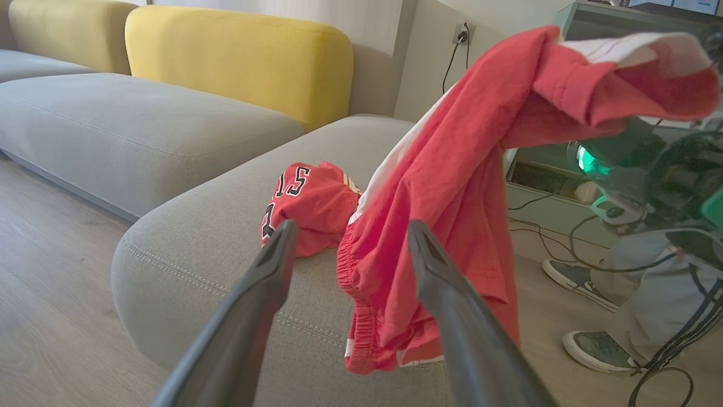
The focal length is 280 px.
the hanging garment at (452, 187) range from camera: 0.142 m.
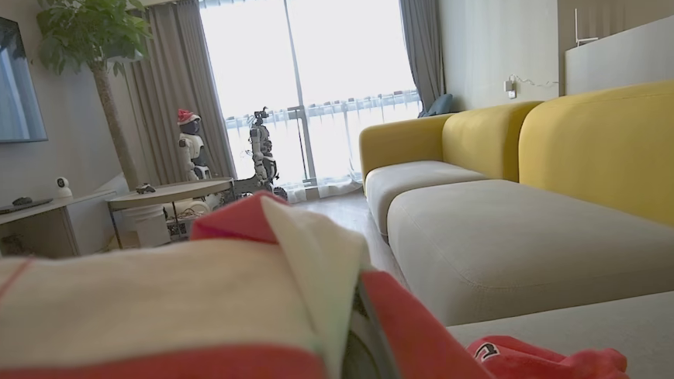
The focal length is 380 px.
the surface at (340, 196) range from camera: 3.852 m.
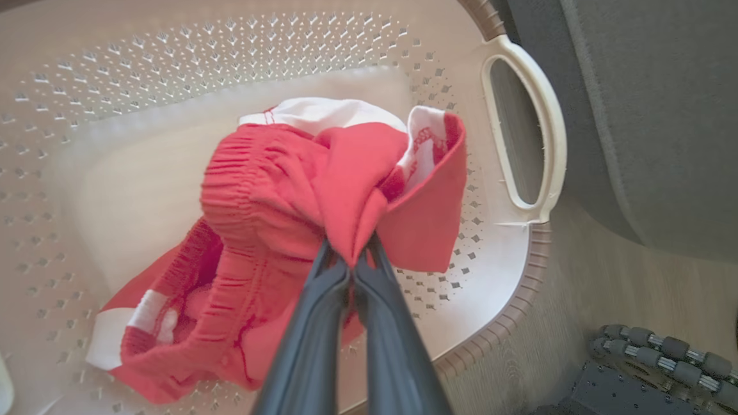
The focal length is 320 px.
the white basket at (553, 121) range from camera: 0.167 m.
